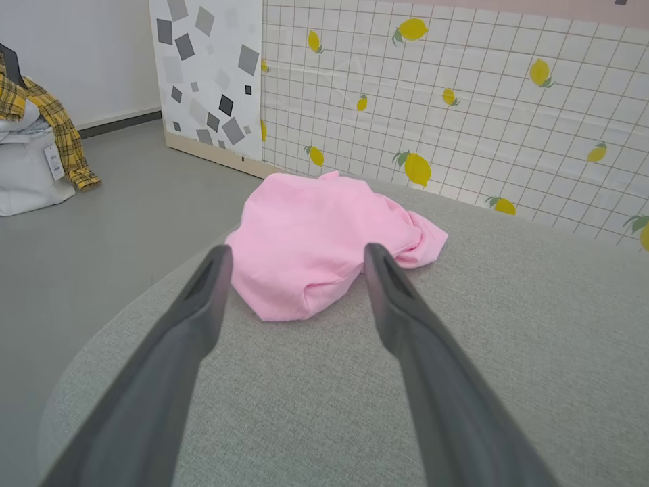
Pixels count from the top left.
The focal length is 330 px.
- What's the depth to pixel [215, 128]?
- 1.279 metres
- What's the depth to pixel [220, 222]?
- 1.044 metres
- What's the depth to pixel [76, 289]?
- 0.753 metres
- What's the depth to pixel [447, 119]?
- 0.912 metres
